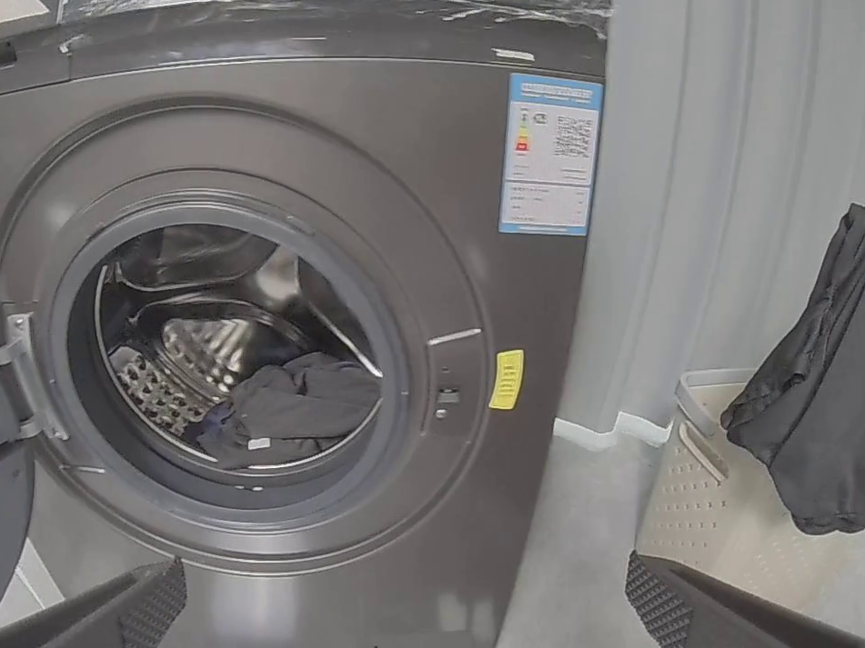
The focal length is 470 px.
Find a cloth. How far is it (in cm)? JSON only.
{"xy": [302, 403], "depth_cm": 50.0}
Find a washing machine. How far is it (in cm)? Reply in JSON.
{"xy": [247, 171], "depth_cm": 31.3}
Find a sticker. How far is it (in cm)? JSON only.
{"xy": [551, 118], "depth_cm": 29.4}
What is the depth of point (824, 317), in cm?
31.9
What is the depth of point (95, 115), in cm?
28.0
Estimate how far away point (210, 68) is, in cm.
27.2
